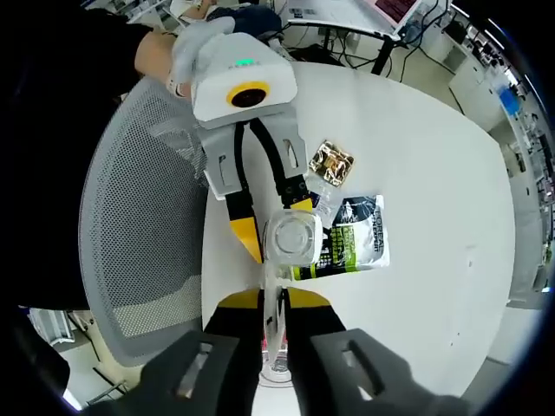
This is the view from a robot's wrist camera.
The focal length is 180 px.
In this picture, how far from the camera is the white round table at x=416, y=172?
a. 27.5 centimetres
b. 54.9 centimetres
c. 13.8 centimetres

a

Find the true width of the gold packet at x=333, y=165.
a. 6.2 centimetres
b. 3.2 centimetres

a

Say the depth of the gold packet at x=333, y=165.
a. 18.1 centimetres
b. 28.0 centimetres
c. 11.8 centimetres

b

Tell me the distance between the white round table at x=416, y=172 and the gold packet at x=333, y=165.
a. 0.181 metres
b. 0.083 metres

a

